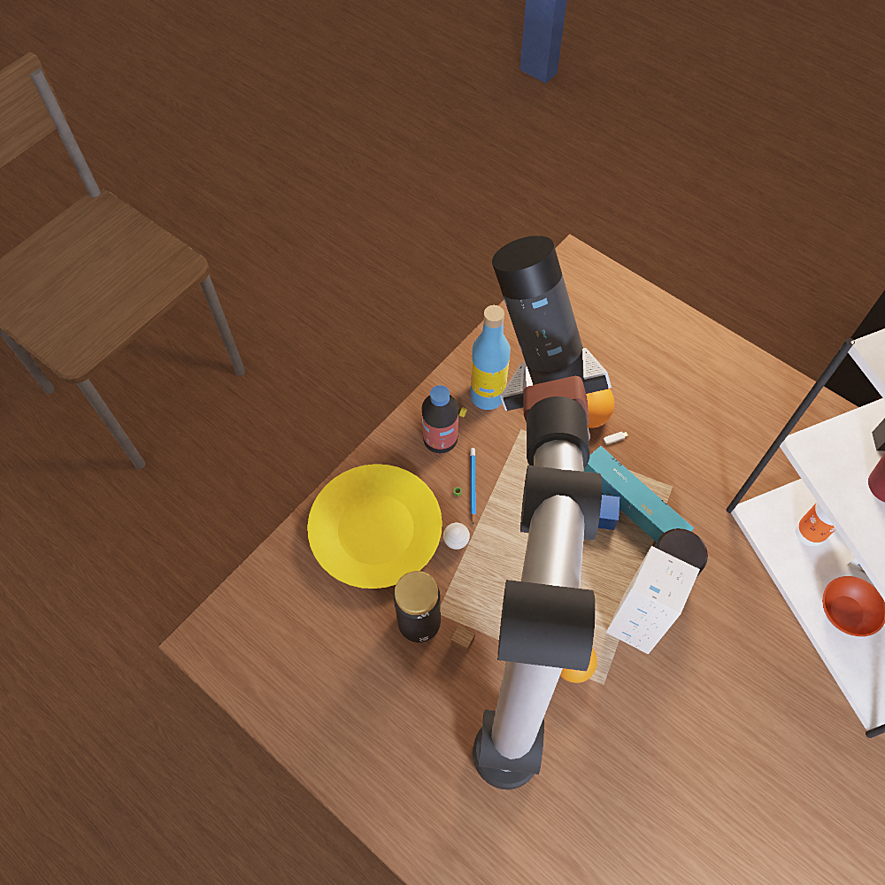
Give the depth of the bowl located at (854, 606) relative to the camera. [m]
1.27 m.
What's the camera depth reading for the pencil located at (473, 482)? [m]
1.38 m.
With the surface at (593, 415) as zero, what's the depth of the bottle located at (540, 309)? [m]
-0.36 m.
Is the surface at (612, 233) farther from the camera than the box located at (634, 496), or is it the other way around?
The surface at (612, 233).
